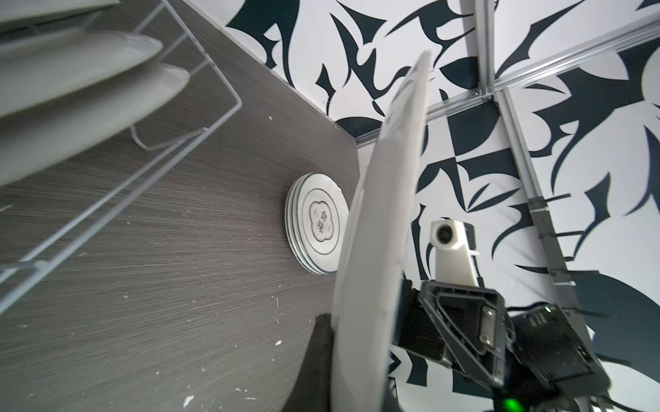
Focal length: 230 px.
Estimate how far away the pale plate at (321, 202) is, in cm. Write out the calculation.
Physical span ≈ 19.2 cm
Opposite edges: (311, 260), (329, 176)
Span in the image = √((329 - 311)² + (260 - 176)²) = 86 px
Distance from the camera = focal length × physical span / span in the image = 230 × 19.2 / 86 = 51.3 cm
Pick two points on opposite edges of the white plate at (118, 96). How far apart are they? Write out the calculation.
Physical span ≈ 2.7 cm
Opposite edges: (79, 91), (99, 142)
Span in the image = √((99 - 79)² + (142 - 91)²) = 55 px
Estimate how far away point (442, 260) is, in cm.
25.4
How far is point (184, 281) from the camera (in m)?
0.280
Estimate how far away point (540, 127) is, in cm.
59.2
